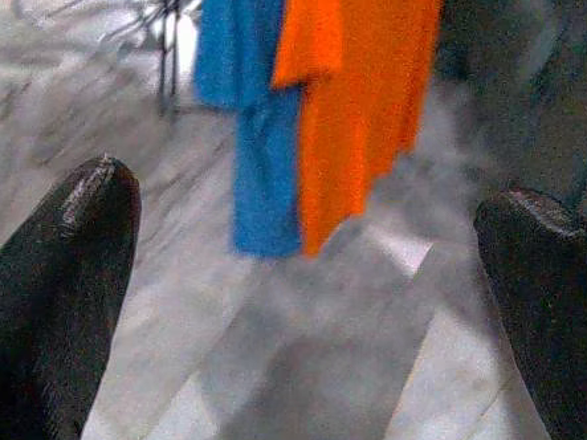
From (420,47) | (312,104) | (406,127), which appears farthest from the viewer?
(406,127)

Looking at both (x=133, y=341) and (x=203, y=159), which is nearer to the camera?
(x=133, y=341)

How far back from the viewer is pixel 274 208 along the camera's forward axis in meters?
0.89

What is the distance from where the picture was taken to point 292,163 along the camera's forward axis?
0.81 m

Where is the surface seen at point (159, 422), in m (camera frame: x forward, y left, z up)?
(0.796, 0.199, -0.299)

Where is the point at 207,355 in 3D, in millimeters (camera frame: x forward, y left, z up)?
(877, 141, -221)

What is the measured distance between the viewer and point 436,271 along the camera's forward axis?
40.99 inches

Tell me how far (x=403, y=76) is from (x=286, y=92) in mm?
312

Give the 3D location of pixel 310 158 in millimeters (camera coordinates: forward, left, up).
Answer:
(785, -24, 90)

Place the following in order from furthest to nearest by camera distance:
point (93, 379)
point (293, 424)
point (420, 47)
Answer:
point (420, 47) → point (293, 424) → point (93, 379)

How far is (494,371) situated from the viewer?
89.6 cm

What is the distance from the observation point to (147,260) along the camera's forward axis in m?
1.01

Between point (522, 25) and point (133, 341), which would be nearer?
point (133, 341)

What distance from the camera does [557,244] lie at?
82 mm

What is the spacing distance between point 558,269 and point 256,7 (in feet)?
1.95

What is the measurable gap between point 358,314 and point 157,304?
35.5 cm

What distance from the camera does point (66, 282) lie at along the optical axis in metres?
0.07

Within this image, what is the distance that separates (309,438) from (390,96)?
0.56 m

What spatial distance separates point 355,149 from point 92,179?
79.0cm

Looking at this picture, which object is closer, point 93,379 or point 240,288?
point 93,379

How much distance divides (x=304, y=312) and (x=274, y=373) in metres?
0.13

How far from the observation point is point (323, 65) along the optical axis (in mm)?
640

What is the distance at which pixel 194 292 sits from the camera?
964 millimetres
